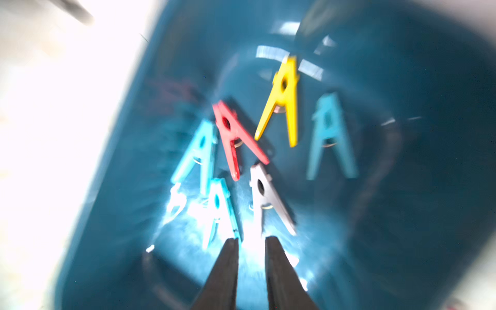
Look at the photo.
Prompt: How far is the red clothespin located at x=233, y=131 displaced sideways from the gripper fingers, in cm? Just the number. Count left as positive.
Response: +1.7

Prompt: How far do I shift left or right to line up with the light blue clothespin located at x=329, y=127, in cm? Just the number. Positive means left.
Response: -5.6

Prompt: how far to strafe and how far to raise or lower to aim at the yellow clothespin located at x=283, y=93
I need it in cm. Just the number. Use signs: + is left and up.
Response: -2.1, +6.7

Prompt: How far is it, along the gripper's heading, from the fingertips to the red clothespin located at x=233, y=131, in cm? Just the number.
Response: 6.9

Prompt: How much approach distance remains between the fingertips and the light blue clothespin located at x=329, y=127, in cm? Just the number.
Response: 6.4

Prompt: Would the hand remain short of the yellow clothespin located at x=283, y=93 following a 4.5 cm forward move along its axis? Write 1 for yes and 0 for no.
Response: 1

